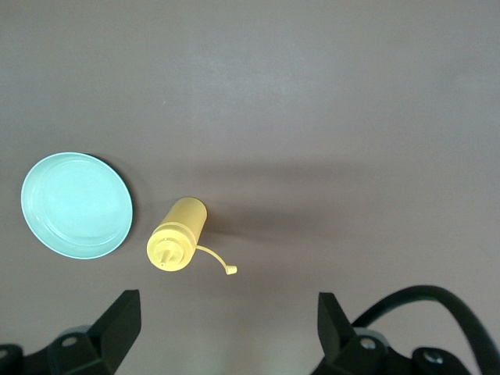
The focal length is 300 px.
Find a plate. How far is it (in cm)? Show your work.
Location: (75, 199)
Edges: (36, 164), (117, 246)
Size in pixels = sqrt((117 - 36)**2 + (246 - 164)**2) = 115 px
True size ~ 19.9 cm
Distance from the camera = focal length * true size / size in pixels = 300 * 19.9 / 115 = 51.9 cm
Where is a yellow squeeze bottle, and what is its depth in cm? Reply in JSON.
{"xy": [173, 244], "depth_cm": 39.6}
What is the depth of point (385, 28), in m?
0.484
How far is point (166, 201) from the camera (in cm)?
55.7
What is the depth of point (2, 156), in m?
0.542
